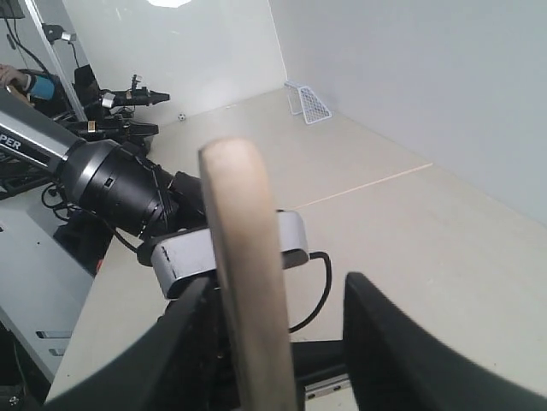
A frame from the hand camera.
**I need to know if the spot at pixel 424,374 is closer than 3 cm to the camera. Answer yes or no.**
no

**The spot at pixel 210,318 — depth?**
10.6 cm

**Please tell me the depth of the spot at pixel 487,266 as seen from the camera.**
54.9 cm

